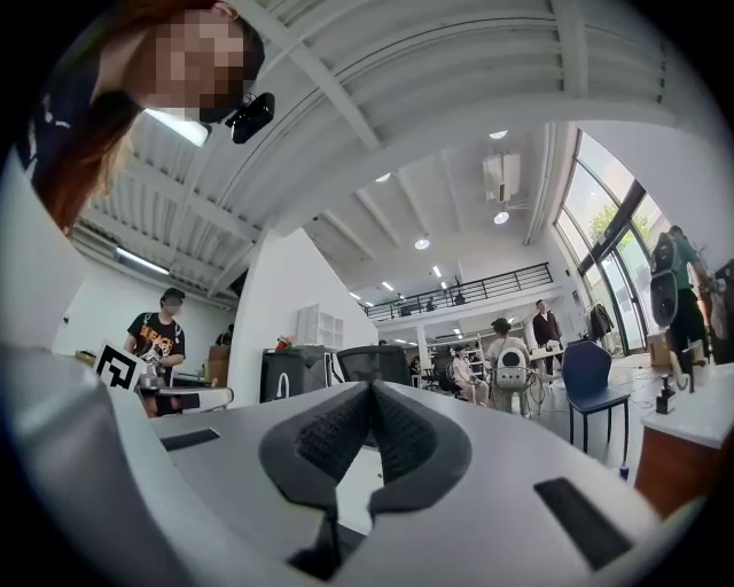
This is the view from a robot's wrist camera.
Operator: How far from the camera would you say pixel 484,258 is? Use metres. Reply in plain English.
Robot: The depth of pixel 484,258 is 5.79 meters.
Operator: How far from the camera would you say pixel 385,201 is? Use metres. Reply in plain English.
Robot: The depth of pixel 385,201 is 5.54 meters.
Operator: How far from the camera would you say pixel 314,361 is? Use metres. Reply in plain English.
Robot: The depth of pixel 314,361 is 1.41 meters.
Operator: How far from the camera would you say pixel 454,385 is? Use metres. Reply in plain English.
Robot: The depth of pixel 454,385 is 2.91 meters.
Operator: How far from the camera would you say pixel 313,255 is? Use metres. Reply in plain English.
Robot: The depth of pixel 313,255 is 3.52 meters.
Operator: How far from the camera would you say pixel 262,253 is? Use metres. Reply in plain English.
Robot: The depth of pixel 262,253 is 1.69 meters.
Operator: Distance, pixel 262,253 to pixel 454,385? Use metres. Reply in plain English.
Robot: The real-world distance between pixel 262,253 and pixel 454,385 is approximately 3.74 meters.
